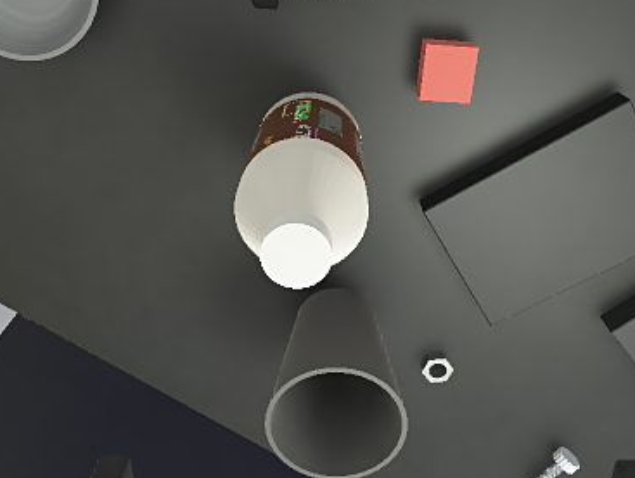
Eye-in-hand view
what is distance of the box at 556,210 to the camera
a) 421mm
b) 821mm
a)
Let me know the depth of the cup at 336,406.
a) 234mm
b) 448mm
b)
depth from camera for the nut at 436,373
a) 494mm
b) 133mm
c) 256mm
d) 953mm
a)
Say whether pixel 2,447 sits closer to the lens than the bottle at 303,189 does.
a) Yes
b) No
b)
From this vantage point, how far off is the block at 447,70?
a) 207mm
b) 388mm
b)
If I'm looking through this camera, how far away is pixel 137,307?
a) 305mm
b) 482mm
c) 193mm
b)
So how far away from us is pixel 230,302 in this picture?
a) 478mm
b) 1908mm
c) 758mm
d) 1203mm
a)
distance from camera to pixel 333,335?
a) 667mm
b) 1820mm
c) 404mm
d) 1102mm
c)
